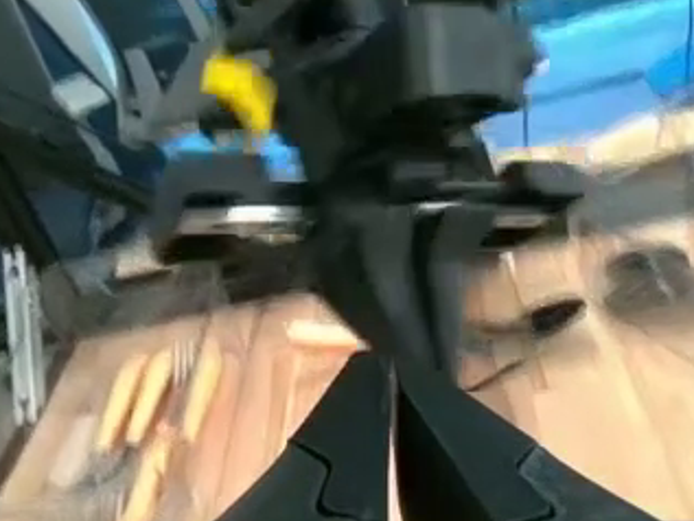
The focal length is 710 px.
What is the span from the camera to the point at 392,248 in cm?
26.5

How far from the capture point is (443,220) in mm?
274

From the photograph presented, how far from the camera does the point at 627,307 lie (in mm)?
513

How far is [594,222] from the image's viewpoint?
599mm

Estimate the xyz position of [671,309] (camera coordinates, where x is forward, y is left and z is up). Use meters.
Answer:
(0.497, -0.226, -0.034)

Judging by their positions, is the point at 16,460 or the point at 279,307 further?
the point at 279,307

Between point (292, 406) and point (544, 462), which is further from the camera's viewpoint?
point (292, 406)

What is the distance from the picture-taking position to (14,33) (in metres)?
1.790

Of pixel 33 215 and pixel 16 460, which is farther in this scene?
pixel 33 215

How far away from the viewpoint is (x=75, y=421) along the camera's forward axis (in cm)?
58.2

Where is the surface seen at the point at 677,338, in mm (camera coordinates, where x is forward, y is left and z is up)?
(481, -223, -53)

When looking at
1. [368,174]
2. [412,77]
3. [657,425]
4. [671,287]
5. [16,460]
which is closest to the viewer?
[412,77]

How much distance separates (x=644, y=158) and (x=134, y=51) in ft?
6.551

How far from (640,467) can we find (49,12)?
3.415 metres

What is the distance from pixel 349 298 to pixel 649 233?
392 mm

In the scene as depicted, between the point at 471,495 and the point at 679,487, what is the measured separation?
1.252ft

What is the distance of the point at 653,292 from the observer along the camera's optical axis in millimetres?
508

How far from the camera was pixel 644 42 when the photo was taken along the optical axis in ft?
9.933

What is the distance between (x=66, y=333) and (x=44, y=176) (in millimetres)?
153

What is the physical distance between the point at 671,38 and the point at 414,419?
334.2cm

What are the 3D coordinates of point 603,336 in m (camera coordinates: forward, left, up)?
(0.502, -0.180, -0.053)

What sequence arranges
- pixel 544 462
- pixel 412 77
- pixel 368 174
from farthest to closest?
pixel 368 174 → pixel 412 77 → pixel 544 462

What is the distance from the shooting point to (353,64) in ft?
0.908
